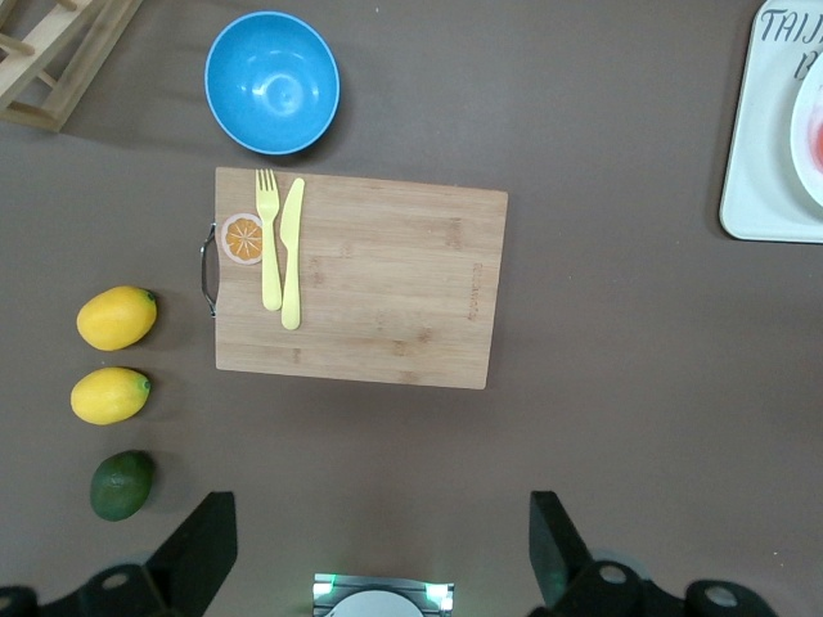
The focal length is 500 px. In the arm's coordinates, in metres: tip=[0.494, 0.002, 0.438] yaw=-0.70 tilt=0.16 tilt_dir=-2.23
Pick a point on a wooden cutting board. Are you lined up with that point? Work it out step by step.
Wooden cutting board: at (399, 256)
Where the gripper would land: (404, 276)
Error right in the picture ~ -0.006 m
Error up in the picture ~ 0.024 m
Picture right, in the arm's axes = (cos(yaw), sin(yaw)) = (cos(-0.70), sin(-0.70)) = (0.765, -0.644)
Picture up, in the arm's axes = (-sin(yaw), cos(yaw)) = (0.644, 0.765)
Move = error right * picture right + error up * picture up = -0.006 * (0.765, -0.644) + 0.024 * (0.644, 0.765) = (0.011, 0.022) m
New position = tip + move = (0.494, 0.002) + (0.011, 0.022) = (0.505, 0.024) m
Distance to move = sqrt(0.011**2 + 0.022**2) = 0.025 m
Lined up (within 0.02 m)? 0.025 >= 0.02, so no
